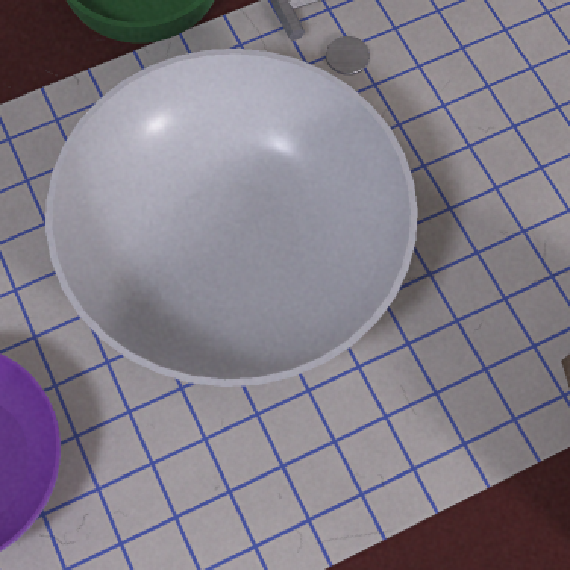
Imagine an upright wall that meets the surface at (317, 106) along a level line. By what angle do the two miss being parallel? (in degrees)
30°.

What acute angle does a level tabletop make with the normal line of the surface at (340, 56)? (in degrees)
90°.

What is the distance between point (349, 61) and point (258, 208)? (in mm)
96mm.

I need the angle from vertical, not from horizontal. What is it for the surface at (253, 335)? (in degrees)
60°.

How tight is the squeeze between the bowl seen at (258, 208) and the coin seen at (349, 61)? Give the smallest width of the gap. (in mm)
45mm.

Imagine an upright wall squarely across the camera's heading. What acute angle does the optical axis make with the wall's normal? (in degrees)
69°.

